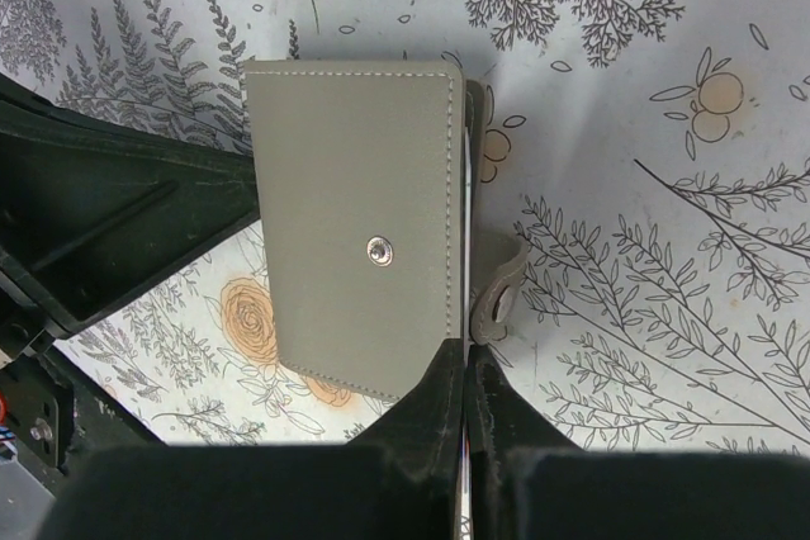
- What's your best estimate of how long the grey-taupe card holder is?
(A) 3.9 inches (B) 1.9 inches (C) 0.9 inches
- A
